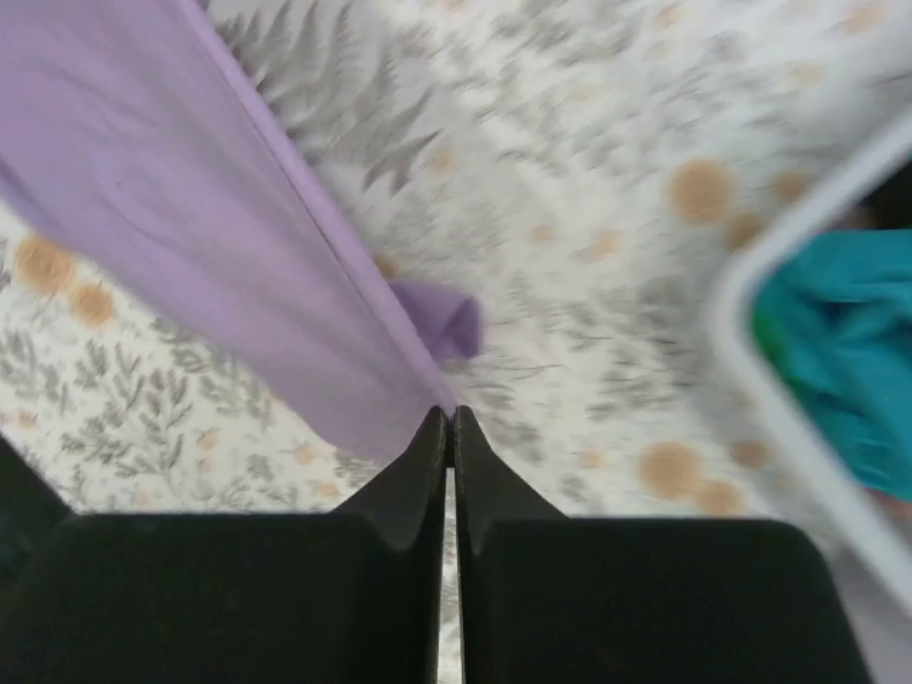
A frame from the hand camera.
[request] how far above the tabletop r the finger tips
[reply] approx. 22.2 centimeters
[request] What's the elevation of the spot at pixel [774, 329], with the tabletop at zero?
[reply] approx. 5.3 centimeters
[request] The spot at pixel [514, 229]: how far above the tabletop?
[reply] approx. 0.0 centimeters
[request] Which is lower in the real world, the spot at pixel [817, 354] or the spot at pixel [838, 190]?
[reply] the spot at pixel [817, 354]
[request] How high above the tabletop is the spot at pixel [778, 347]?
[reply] approx. 5.3 centimeters
